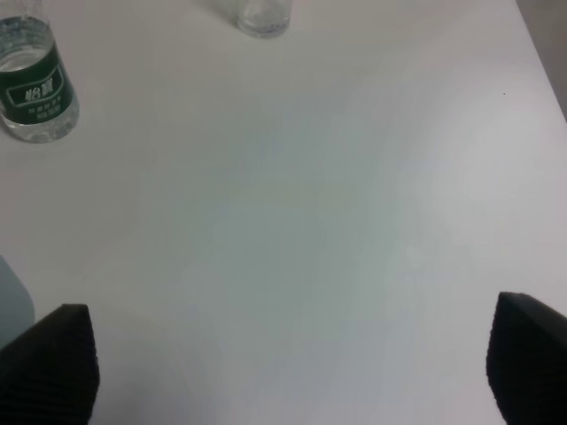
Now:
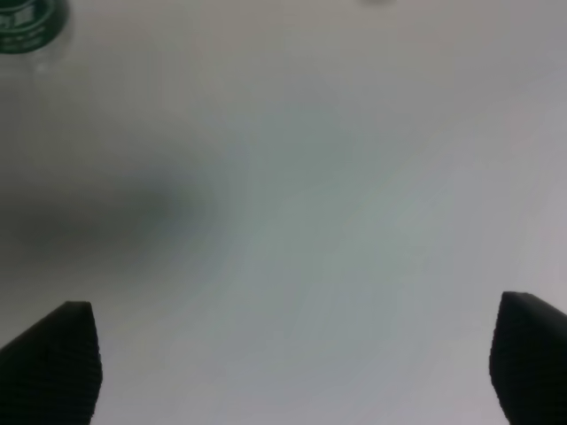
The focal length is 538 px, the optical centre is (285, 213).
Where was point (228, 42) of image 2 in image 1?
[195, 75]
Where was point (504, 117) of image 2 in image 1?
[387, 71]
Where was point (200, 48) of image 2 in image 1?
[179, 82]
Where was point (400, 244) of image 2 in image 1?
[342, 155]
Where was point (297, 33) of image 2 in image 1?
[237, 60]
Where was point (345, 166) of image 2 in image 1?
[291, 121]
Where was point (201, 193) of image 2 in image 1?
[202, 157]
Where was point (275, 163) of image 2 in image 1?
[245, 129]
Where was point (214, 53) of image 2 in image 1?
[188, 82]
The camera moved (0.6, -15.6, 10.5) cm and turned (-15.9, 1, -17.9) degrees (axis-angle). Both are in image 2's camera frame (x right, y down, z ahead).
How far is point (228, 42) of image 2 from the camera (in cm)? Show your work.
In image 1: (195, 75)
Lens distortion: small
Without the rotation = (195, 75) rotated by (15.9, -1, 17.9) degrees = (252, -126)
Disparity in y = -126 - 42 = -168 px
Pixels from centre = -126 - 213 = -339 px
Depth = (focal length · move down - pixels from centre · move ahead) / disparity = (538 · (-15.6) - (-339) · 10.5) / (-168) = (-8392.8 - (-3559.5)) / (-168) = -4833.3 / (-168) = 28.8 cm
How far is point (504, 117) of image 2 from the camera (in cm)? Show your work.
In image 1: (387, 71)
Lens distortion: small
Without the rotation = (387, 71) rotated by (15.9, -1, 17.9) degrees = (456, -59)
Disparity in y = -59 - 117 = -176 px
Pixels from centre = -59 - 213 = -272 px
Depth = (focal length · move down - pixels from centre · move ahead) / disparity = (538 · (-15.6) - (-272) · 10.5) / (-176) = (-8392.8 - (-2856)) / (-176) = -5536.8 / (-176) = 31.5 cm
